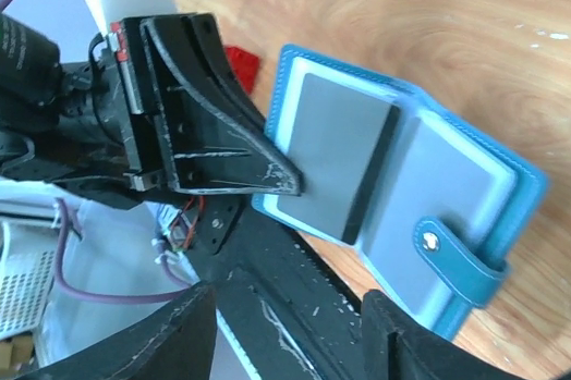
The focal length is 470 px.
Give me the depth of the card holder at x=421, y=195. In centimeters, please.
I'd estimate 22.2 centimetres.

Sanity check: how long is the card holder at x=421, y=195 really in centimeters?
It measures roughly 14.5 centimetres.

